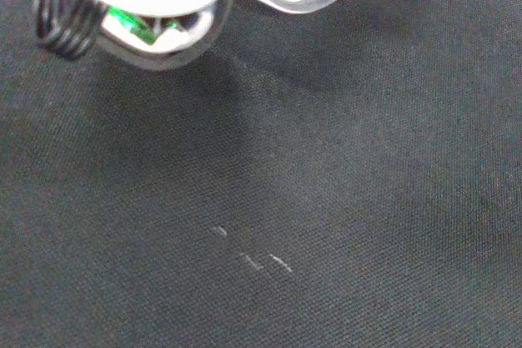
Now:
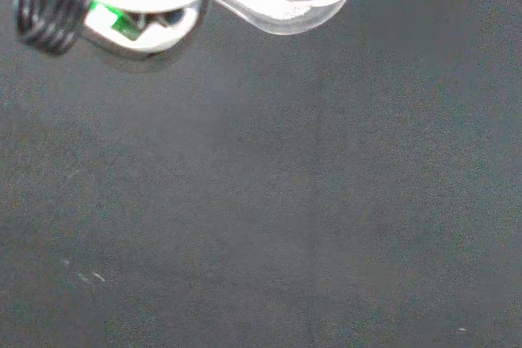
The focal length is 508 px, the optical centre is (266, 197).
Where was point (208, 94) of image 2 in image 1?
out of view
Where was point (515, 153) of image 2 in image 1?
out of view
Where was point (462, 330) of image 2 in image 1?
out of view
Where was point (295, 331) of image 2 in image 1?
out of view
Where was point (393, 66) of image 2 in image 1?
out of view
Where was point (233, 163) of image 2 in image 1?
[485, 77]
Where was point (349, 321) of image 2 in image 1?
out of view
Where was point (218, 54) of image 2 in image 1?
out of view
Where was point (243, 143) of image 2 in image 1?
[497, 44]
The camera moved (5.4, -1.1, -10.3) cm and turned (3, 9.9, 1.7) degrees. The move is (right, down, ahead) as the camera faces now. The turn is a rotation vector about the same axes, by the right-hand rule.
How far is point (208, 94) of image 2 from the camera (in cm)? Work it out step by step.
In image 1: out of view, so can't triangulate
Estimated depth ≈ 27.9 cm
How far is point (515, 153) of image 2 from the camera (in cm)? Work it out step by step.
In image 1: out of view, so can't triangulate
Estimated depth ≈ 35.4 cm
